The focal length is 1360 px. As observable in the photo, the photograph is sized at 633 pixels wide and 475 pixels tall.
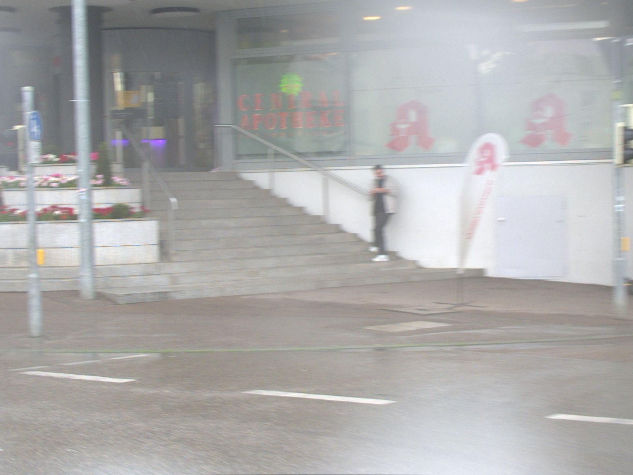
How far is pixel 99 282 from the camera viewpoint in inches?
827

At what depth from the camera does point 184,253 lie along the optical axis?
22986mm

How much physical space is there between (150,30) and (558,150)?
9.22 meters

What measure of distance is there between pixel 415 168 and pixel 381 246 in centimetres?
156

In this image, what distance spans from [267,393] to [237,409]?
88 centimetres

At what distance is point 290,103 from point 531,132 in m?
4.68

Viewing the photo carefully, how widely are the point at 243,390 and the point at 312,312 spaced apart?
23.8 ft

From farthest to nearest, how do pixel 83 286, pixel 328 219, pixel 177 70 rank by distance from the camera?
pixel 177 70, pixel 328 219, pixel 83 286

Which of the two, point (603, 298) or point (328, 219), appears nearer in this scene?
point (603, 298)

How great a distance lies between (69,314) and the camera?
65.3ft

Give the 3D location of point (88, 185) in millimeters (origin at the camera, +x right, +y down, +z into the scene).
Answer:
(-3951, -898, 23452)

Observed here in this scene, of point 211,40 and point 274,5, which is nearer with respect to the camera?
point 274,5

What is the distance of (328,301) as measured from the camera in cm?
2149

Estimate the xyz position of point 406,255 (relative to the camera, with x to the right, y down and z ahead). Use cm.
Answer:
(165, 34, 2483)

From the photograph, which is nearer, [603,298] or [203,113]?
[603,298]

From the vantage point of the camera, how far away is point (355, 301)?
21.5 metres

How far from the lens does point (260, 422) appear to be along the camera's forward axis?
417 inches

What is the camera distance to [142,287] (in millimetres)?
21864

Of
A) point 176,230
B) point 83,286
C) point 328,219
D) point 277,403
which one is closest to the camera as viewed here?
point 277,403

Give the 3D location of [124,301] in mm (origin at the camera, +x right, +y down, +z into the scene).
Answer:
(-2979, 986, 21022)

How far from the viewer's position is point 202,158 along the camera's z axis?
28875 mm

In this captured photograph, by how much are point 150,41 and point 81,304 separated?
9.08 metres

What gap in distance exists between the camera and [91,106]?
82.7 ft
